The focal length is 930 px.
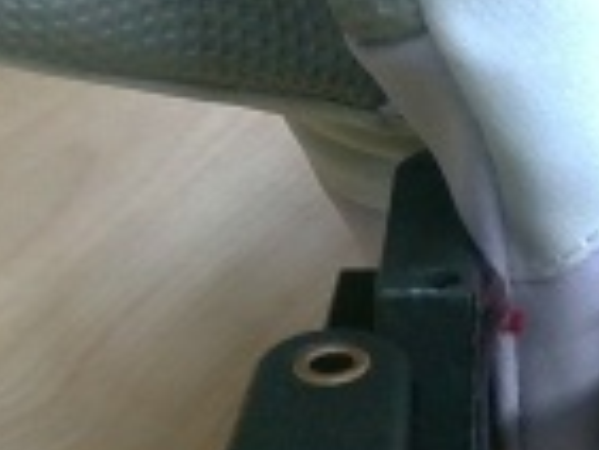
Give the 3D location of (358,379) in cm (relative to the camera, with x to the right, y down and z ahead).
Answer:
(0.5, 1.1, 6.9)

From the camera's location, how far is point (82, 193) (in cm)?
24.6

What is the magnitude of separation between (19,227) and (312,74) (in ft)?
0.542

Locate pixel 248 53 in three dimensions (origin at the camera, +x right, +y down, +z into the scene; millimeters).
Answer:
(-4, -16, 89)

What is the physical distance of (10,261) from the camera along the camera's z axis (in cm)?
23.6

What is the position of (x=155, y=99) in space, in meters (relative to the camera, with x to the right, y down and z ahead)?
(-0.038, -0.034, 0.262)

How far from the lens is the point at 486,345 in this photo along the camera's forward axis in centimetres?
8.3

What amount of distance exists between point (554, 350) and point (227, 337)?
0.515ft

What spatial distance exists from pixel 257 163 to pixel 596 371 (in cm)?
17.8

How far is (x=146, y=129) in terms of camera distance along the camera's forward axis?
25.7cm

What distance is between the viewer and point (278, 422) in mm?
65

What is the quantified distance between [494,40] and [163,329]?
0.582 feet

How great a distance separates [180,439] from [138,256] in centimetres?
4.7

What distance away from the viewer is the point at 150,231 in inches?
9.63

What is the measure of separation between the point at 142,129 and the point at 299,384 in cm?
19.6

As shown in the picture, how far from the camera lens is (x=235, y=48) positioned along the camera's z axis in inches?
3.48

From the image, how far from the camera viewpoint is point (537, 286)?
8.0 cm

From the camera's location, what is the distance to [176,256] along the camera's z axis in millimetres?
243
